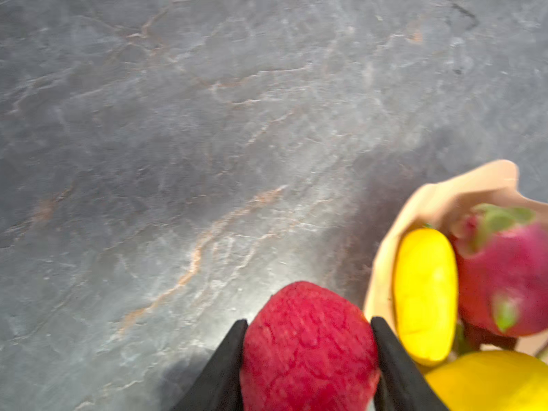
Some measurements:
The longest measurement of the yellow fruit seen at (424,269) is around 11.4 cm.
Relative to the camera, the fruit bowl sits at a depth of 21.6 cm.
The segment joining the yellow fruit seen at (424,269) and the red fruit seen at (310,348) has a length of 15.2 cm.
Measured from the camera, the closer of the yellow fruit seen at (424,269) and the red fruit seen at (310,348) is the red fruit.
